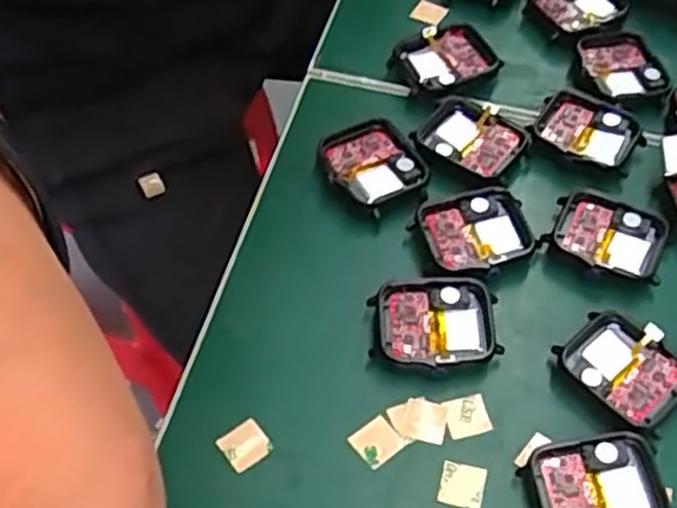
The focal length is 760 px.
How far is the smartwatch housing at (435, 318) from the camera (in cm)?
28.8
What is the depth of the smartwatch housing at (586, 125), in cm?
33.8
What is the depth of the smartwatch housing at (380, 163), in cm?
32.5
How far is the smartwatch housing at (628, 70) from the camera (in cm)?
35.8
